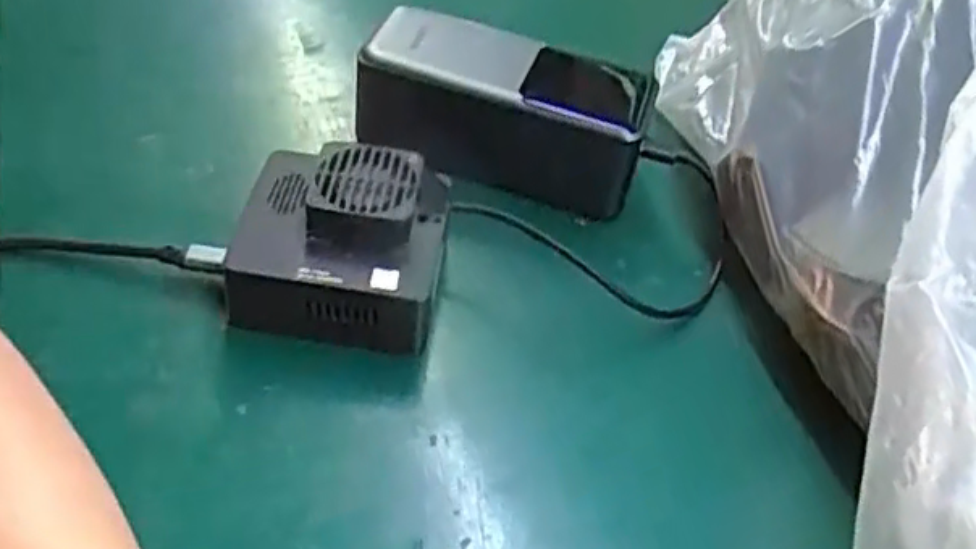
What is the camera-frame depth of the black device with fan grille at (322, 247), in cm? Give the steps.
Opposite edges: (224, 255), (444, 255)
True size across the line of sight: about 8.7 cm
Size in the image = 444 - 224 = 220 px
Focal length: about 960 px
Distance = focal length * true size / size in the image = 960 * 8.7 / 220 = 38.0 cm
